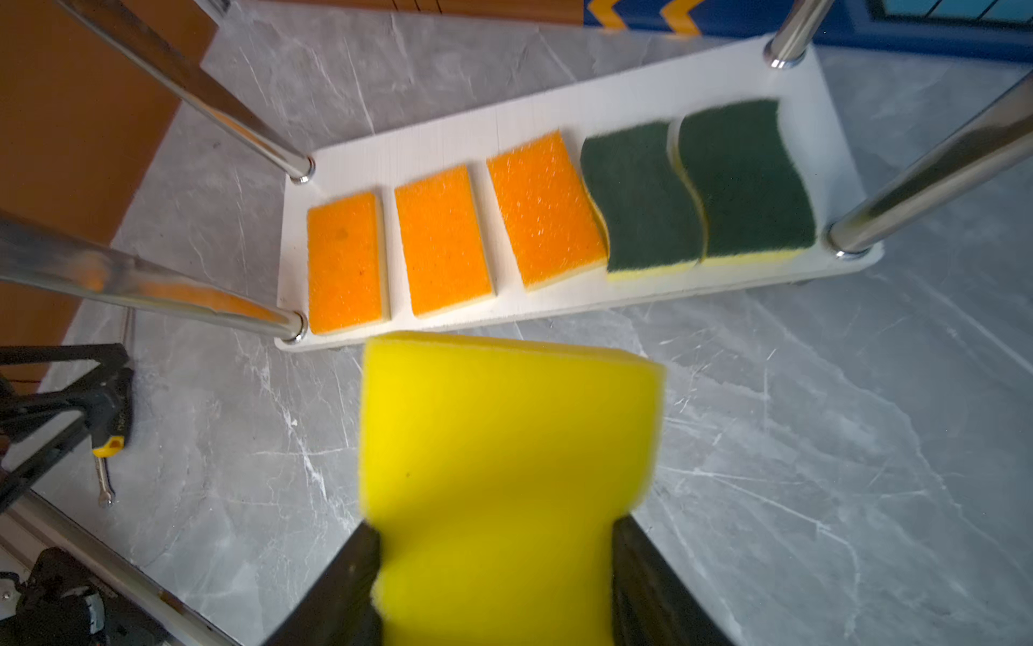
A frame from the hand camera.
The orange sponge at pixel <554, 232> is approximately 0.07 metres in width.
The estimate for the length of the orange sponge at pixel <554, 232> is 0.11 metres.
For the yellow foam sponge at pixel <511, 434> versus the orange sponge at pixel <554, 232>, the deeper object is the orange sponge.
Measured in 3D, the distance from the orange sponge at pixel <554, 232> to the yellow foam sponge at pixel <511, 434> is 0.22 metres.
